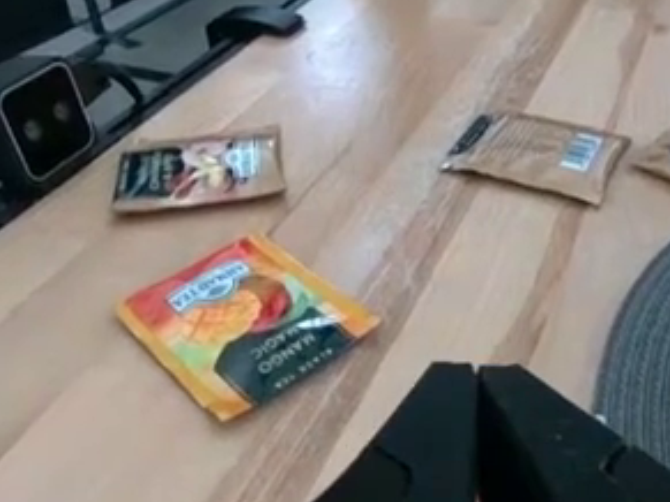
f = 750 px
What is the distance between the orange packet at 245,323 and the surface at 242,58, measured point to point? ~239 millimeters.
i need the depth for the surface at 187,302 ~281 millimeters.
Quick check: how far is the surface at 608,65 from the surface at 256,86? ~203 millimeters.
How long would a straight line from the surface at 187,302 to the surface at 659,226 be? ~192 millimeters.
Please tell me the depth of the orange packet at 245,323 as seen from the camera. ~268 millimeters.
